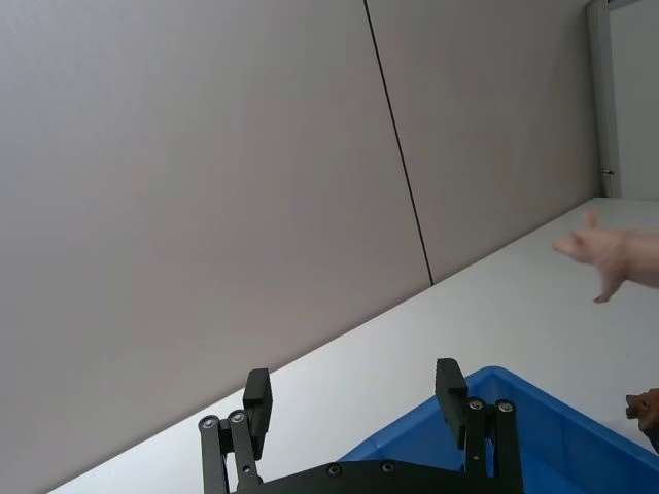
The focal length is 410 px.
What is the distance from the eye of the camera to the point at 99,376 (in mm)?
463

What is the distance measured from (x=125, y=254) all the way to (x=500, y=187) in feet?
1.940

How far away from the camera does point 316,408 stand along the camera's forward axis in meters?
0.465

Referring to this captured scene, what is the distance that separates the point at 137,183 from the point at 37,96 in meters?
0.123

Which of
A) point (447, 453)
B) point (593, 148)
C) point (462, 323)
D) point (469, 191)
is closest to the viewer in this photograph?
point (447, 453)

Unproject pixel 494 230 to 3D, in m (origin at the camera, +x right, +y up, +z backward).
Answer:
(0.288, 0.019, -0.712)

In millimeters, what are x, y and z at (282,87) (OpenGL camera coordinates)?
(-61, 193, -511)

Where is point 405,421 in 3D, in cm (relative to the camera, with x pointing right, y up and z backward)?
(5.8, -14.1, -31.4)

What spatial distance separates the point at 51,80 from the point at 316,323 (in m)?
0.423

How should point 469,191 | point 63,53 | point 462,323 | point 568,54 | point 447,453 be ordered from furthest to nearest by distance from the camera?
point 568,54 → point 469,191 → point 462,323 → point 63,53 → point 447,453

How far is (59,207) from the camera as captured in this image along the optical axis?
0.423 meters

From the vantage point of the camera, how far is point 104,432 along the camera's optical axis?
475 millimetres

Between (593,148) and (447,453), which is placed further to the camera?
(593,148)

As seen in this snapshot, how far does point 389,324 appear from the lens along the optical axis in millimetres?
590

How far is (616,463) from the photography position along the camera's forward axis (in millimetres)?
254

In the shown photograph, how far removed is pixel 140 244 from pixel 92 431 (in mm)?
227

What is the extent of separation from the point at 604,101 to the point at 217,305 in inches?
29.63

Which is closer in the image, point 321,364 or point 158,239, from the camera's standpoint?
point 158,239

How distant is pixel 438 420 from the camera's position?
1.046 ft

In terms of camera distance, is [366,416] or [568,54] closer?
[366,416]

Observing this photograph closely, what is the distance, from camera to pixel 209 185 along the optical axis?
0.488 meters

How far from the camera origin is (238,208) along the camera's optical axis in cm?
50.8

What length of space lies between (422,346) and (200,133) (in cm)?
37.9
